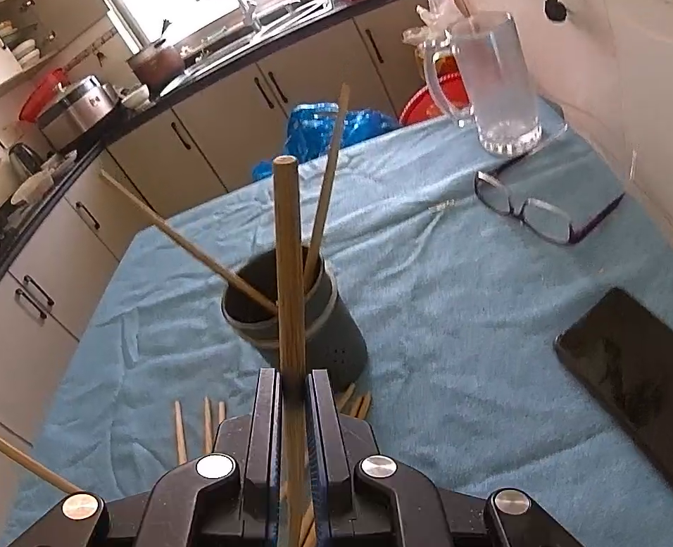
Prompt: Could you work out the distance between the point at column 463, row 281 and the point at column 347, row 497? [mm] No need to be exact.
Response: 317 mm

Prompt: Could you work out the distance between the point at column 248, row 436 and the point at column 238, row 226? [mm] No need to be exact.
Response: 526 mm

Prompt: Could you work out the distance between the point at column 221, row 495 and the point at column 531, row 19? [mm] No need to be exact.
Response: 893 mm

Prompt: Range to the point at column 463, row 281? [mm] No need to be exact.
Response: 366 mm

